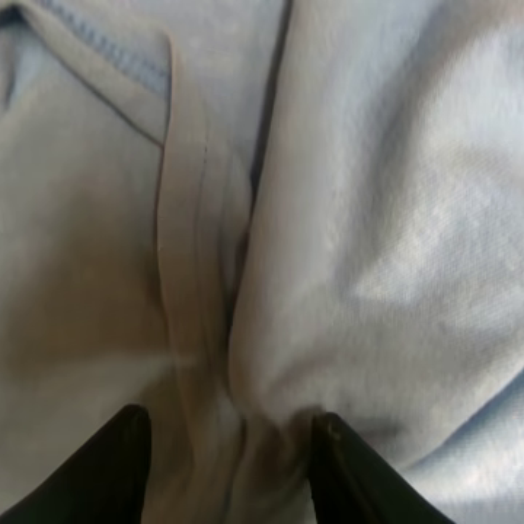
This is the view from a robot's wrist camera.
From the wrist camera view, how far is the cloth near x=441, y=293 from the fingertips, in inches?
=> 2.2
